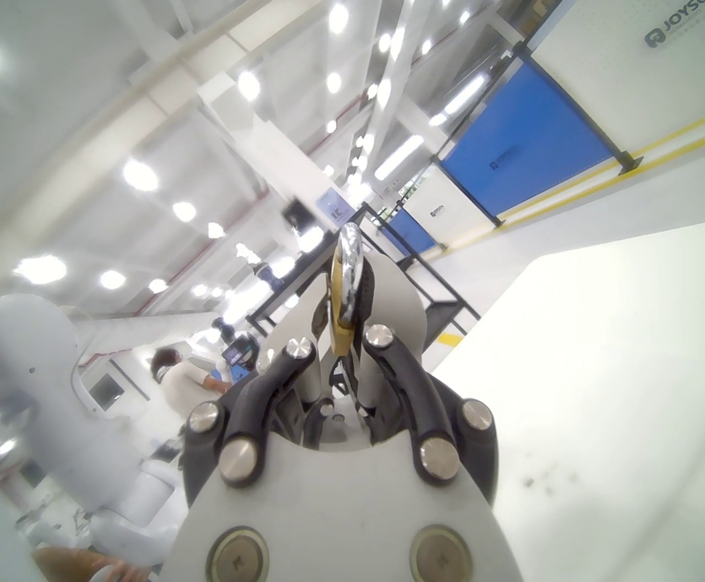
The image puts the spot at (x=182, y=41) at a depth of 2.0 m.
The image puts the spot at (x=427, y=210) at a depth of 3.8 m.
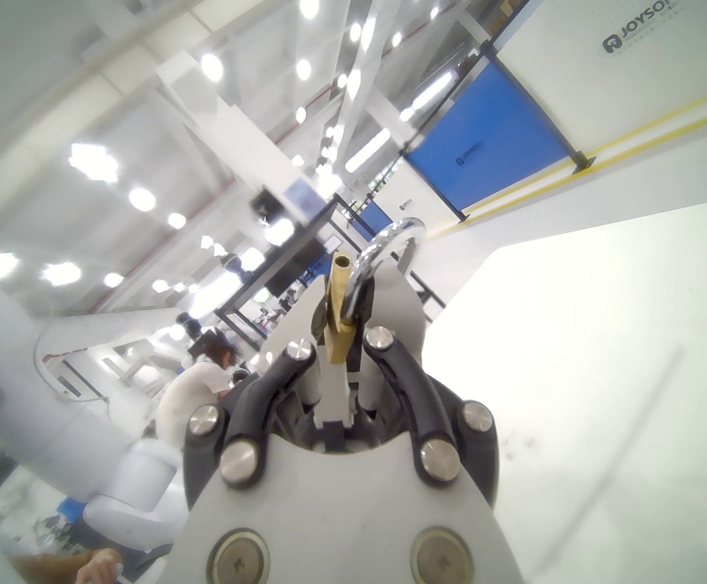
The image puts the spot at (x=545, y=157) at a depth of 2.1 m.
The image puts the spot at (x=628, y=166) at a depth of 1.5 m.
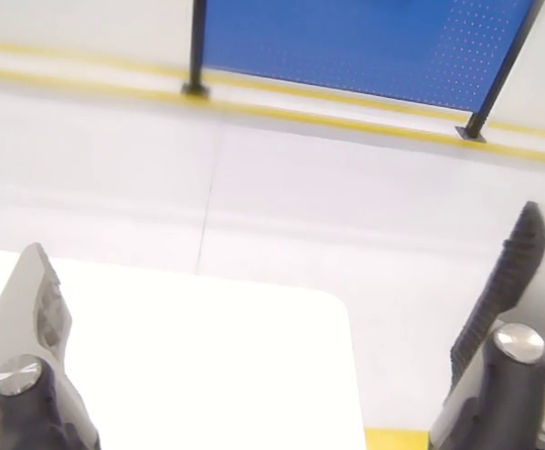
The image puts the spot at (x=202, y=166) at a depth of 1.7 m.
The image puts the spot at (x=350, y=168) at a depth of 1.8 m.
